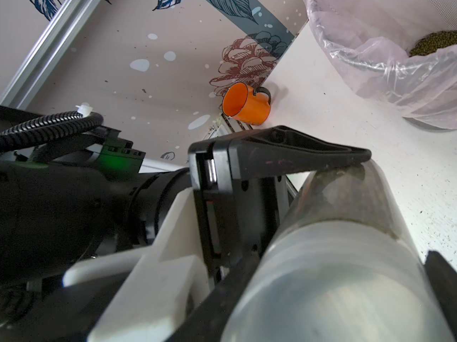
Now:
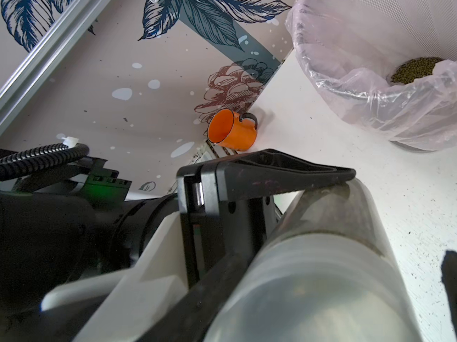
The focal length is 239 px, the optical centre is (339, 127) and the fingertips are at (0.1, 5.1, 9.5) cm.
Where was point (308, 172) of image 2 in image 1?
[322, 152]
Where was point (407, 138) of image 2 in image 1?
[425, 115]
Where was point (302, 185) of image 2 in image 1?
[316, 165]
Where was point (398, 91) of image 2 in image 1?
[418, 62]
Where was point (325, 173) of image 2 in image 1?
[339, 154]
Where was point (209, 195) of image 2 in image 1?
[222, 172]
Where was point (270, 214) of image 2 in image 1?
[281, 191]
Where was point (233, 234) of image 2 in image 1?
[246, 212]
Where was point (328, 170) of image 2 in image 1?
[343, 150]
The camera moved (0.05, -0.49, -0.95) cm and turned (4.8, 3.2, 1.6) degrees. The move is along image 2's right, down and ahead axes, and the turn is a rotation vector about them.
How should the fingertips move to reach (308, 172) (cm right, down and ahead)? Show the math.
In image 1: (322, 152)
Lens distortion: small
Corrected for the turn = (322, 152) rotated by (-4.8, -3.2, -1.6) degrees = (309, 173)
Disparity in x = 309 - 308 = 1 px, too small to triangulate
Depth by eye ≈ 14.2 cm
Right of the camera ≈ -1.9 cm
Down from the camera ≈ 2.5 cm
Offset = (right, down, depth) - fingertips = (-1.9, 2.5, 14.2) - (0.1, 5.1, 9.5) = (-2.0, -2.6, 4.7) cm
Between the fingers? no
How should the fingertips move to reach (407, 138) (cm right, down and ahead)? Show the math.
In image 1: (425, 115)
Lens distortion: small
Corrected for the turn = (425, 115) rotated by (-4.8, -3.2, -1.6) degrees = (410, 133)
Disparity in y = 133 - 138 = -5 px, too small to triangulate
Depth by eye ≈ 29.8 cm
Right of the camera = (x - centre x) · depth / focal length = (407 - 339) · 29.8 / 239 = 8.5 cm
Down from the camera = (y - centre y) · depth / focal length = (138 - 127) · 29.8 / 239 = 1.4 cm
Offset = (right, down, depth) - fingertips = (8.5, 1.4, 29.8) - (0.1, 5.1, 9.5) = (8.4, -3.7, 20.3) cm
Between the fingers? no
